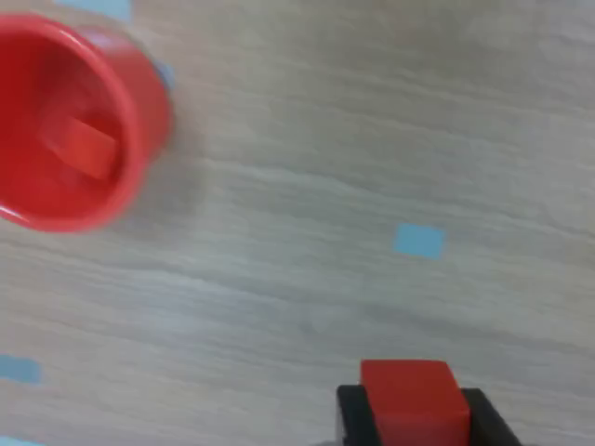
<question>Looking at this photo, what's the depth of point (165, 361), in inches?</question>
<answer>15.1 in</answer>
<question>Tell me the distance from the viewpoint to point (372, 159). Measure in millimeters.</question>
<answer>319 mm</answer>
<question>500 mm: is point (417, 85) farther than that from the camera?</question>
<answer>no</answer>
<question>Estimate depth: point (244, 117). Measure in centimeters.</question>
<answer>31.5 cm</answer>
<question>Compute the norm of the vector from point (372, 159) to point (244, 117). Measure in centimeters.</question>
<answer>7.5 cm</answer>
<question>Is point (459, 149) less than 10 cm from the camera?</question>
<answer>no</answer>
